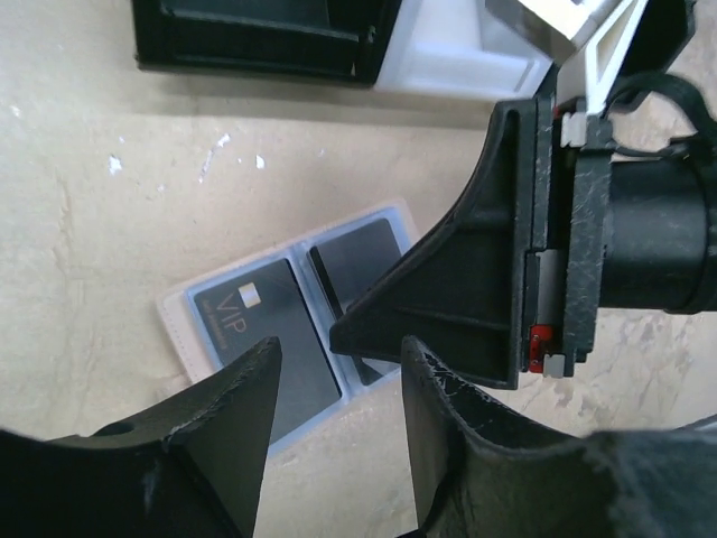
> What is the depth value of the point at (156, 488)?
About 5.7 centimetres
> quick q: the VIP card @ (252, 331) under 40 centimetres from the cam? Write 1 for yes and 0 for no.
1
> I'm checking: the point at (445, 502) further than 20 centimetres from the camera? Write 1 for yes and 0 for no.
0
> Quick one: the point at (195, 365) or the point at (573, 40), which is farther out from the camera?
The point at (195, 365)
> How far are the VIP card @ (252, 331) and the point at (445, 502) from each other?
About 16.8 centimetres
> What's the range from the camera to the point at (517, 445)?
About 6.1 centimetres
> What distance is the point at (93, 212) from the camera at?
About 20.4 centimetres
